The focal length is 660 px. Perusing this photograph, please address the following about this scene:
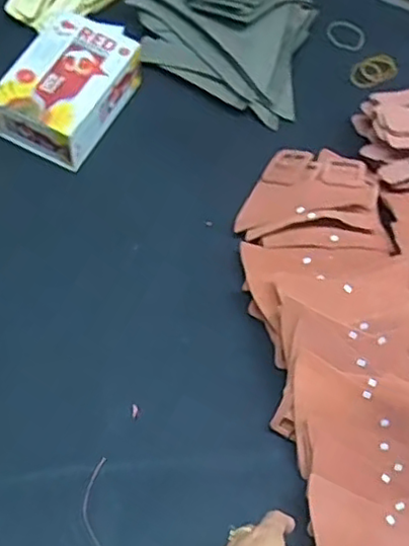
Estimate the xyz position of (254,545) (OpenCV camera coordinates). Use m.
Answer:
(0.037, 0.202, 0.474)

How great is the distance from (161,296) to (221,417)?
15.0 cm

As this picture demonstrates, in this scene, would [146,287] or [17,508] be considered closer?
[17,508]

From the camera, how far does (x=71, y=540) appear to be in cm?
59.4

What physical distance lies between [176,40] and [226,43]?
64mm

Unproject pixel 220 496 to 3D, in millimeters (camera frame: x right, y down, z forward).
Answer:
(16, 219, 627)

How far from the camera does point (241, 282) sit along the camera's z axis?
2.356ft

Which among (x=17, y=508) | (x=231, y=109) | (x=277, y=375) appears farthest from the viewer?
(x=231, y=109)

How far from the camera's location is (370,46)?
0.896 meters

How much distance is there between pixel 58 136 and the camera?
729 millimetres

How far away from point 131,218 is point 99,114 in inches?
4.80

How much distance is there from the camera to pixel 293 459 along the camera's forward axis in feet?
2.115

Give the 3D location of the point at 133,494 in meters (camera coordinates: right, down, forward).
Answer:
(-0.069, 0.215, 0.618)

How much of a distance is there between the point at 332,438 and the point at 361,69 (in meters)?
0.503

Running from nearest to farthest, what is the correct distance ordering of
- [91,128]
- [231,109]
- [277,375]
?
[277,375], [91,128], [231,109]

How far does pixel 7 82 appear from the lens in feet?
2.430

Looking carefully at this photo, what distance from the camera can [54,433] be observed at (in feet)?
2.101

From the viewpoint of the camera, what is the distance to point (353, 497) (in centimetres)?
58.7

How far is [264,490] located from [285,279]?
0.210m

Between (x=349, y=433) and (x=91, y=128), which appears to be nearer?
(x=349, y=433)

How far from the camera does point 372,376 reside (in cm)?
63.1

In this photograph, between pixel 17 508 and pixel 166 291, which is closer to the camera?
pixel 17 508

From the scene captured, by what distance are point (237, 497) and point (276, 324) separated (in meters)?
0.179
